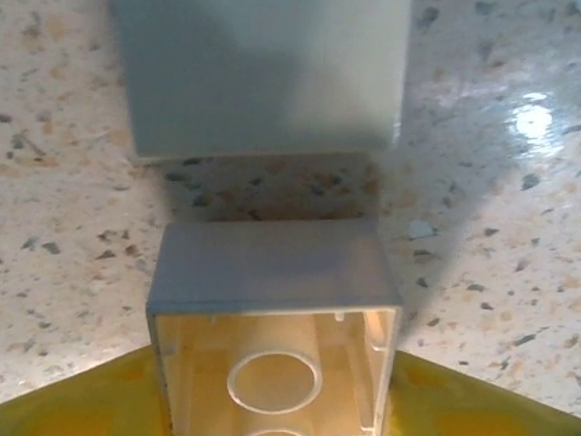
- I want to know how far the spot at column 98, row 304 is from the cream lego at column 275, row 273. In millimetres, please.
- They're about 40 millimetres apart.
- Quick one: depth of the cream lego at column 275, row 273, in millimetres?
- 72 millimetres or so.
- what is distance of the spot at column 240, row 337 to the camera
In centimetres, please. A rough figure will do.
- Roughly 7 centimetres.
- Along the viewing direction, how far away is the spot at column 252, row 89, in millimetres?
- The spot at column 252, row 89 sits about 60 millimetres away.
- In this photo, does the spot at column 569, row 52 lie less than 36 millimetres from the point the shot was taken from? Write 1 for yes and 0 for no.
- 0
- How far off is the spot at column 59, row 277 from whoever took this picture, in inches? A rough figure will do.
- Around 4 inches.
